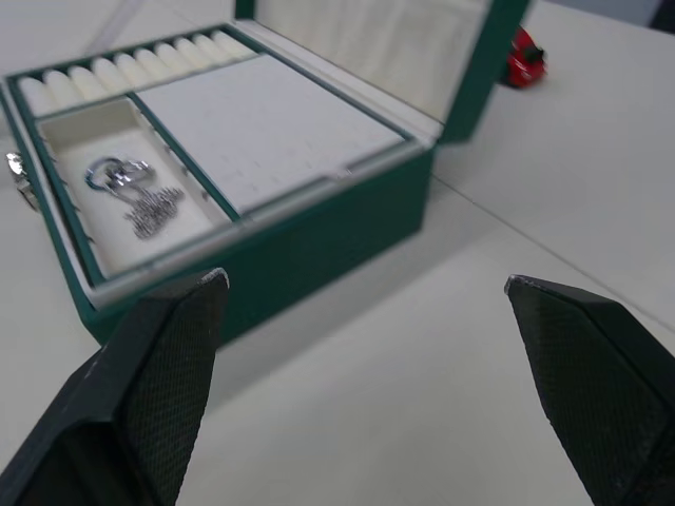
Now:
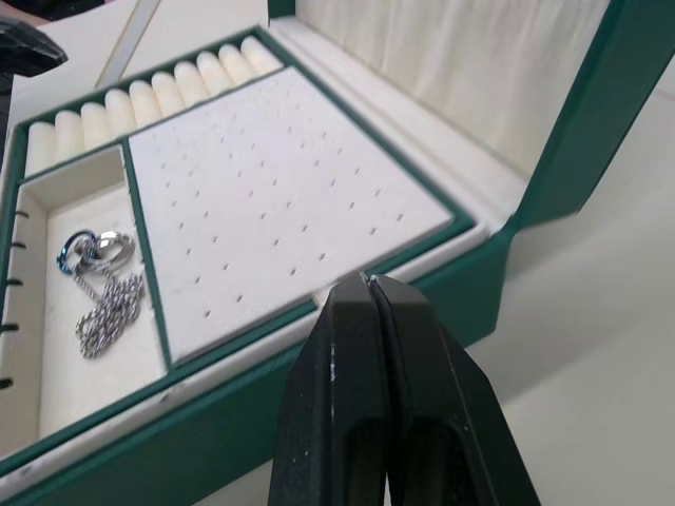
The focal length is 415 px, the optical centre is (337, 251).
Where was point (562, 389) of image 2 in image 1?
[283, 390]
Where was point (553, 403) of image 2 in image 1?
[273, 402]
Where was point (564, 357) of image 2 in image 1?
[291, 364]
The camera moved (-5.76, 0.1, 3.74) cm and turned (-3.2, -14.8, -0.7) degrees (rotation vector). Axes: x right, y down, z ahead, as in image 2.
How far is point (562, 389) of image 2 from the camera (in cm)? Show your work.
Same point in image 1: (283, 390)
Lens distortion: small
With the camera's turn undone = (283, 390) rotated by (3.2, 14.8, 0.7) degrees = (389, 364)
Disparity in x = 389 - 562 = -173 px
Pixels from centre = 389 - 337 = 52 px
Depth = (focal length * move right - pixels from centre * move ahead) / disparity = (415 * (-5.76) - 52 * 3.74) / (-173) = (-2390.4 - 194.48) / (-173) = -2584.88 / (-173) = 14.9 cm
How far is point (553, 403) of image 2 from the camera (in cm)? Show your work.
Same point in image 1: (273, 402)
Lens distortion: small
With the camera's turn undone = (273, 402) rotated by (3.2, 14.8, 0.7) degrees = (379, 375)
Disparity in x = 379 - 553 = -174 px
Pixels from centre = 379 - 337 = 42 px
Depth = (focal length * move right - pixels from centre * move ahead) / disparity = (415 * (-5.76) - 42 * 3.74) / (-174) = (-2390.4 - 157.08) / (-174) = -2547.48 / (-174) = 14.6 cm
